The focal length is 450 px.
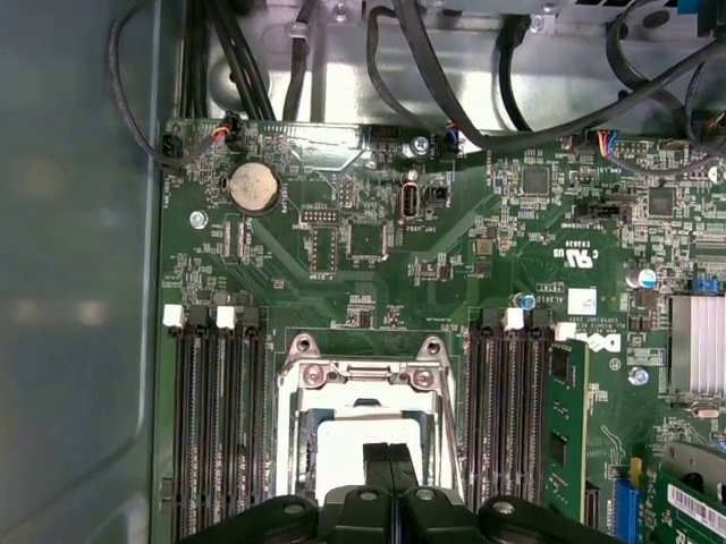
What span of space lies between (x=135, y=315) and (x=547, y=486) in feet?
0.600

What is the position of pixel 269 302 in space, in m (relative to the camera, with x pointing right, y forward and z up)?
(-0.039, 0.192, -0.011)

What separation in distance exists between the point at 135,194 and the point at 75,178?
40 mm

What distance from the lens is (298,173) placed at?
7.64 inches

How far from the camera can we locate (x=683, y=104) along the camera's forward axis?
0.647 ft

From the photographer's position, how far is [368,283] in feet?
0.638

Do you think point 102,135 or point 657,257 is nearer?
point 102,135

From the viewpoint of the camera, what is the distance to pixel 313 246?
7.63 inches

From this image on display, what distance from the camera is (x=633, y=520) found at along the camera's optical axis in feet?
0.613

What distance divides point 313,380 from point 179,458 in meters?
0.066

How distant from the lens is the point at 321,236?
0.194 metres

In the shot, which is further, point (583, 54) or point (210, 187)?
point (583, 54)

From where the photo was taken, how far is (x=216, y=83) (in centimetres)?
20.9

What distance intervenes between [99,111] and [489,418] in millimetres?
188

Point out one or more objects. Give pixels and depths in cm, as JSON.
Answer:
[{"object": "green motherboard", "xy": [374, 273], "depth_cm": 19.5}]

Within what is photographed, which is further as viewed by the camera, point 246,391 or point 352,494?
point 246,391

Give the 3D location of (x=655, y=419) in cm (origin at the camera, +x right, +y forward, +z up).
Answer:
(13.1, 19.8, -6.4)

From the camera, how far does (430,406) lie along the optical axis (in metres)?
0.188
